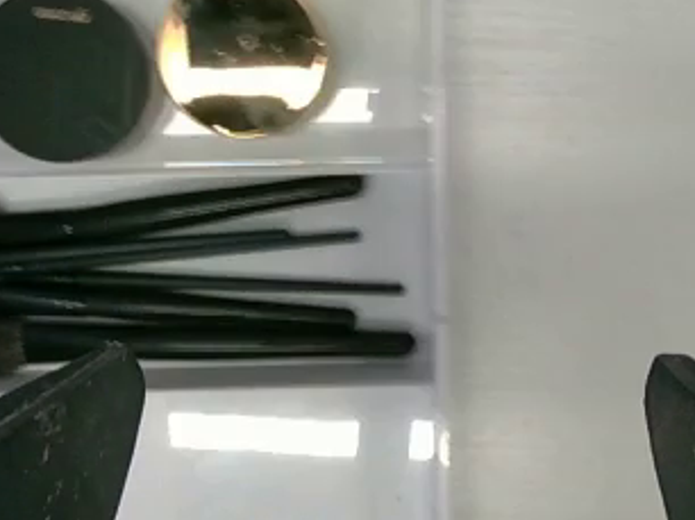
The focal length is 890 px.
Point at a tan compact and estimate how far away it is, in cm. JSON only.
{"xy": [244, 53], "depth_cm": 29.5}
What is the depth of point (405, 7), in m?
0.331
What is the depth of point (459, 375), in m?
0.361
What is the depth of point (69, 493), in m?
0.121
